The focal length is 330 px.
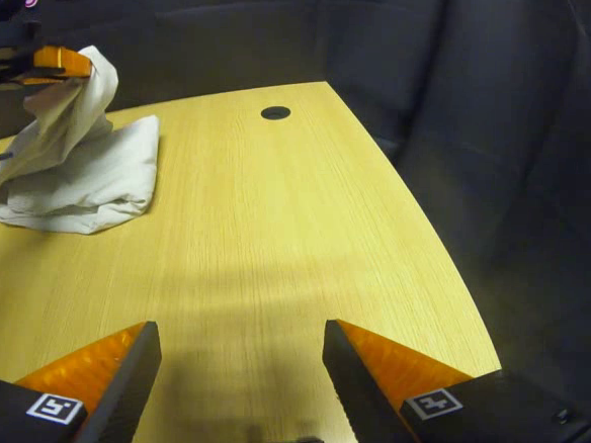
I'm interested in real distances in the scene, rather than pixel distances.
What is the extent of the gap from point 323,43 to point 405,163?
371 mm

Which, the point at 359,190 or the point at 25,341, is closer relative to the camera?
the point at 25,341

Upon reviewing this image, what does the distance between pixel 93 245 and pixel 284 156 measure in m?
0.309

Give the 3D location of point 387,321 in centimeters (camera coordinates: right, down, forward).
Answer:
(8.9, 10.7, 28.6)

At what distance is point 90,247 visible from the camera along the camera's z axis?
1.144 feet

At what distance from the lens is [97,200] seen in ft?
1.209

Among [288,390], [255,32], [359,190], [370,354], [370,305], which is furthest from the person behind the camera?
[255,32]

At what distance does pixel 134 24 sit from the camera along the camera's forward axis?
1.426 ft

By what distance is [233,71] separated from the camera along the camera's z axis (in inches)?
23.43

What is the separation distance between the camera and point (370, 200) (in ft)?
1.318

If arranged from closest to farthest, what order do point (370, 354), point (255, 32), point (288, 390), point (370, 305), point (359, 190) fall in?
1. point (370, 354)
2. point (288, 390)
3. point (370, 305)
4. point (359, 190)
5. point (255, 32)

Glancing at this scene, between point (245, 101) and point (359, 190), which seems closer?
point (359, 190)

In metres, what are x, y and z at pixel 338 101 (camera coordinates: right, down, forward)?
(0.094, -0.269, 0.609)

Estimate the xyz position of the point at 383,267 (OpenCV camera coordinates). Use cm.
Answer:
(9.3, 5.6, 33.0)

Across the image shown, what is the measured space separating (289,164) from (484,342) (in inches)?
14.38

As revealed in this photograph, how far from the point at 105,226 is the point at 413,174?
0.665m

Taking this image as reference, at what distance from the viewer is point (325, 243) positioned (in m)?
0.356

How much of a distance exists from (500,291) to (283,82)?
734 mm

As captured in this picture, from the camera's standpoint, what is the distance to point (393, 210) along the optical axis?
38.8 cm

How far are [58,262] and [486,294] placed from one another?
0.845 metres

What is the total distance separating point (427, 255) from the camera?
0.338 m

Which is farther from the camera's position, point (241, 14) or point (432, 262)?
point (241, 14)

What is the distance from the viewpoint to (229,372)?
0.250 metres
